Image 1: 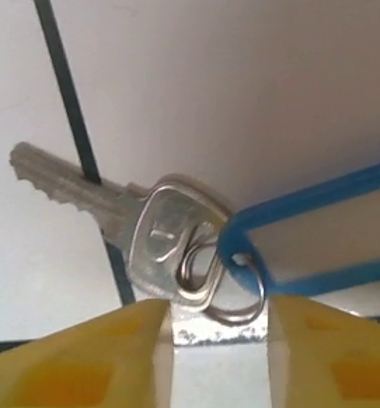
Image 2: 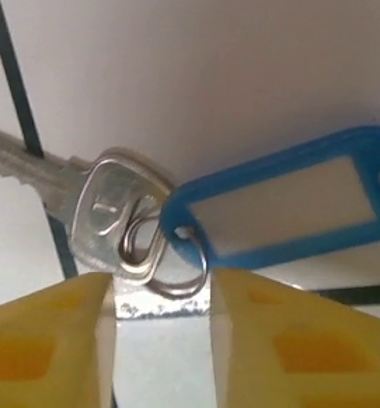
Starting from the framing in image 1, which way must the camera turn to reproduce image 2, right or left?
right
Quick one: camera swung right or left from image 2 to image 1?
left
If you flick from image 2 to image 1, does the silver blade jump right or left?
right
